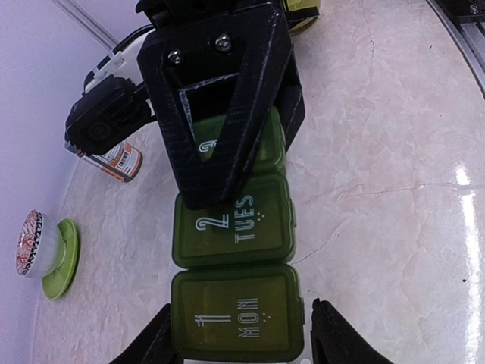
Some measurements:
As viewed by the camera, the gripper fingers sit, relative to the bottle at (122, 162), on the right.
As seen in the photo, from the gripper the patterned bowl at (41, 249) is off to the left.
To be horizontally centred in the photo, the green plate at (56, 283) would need to move right.
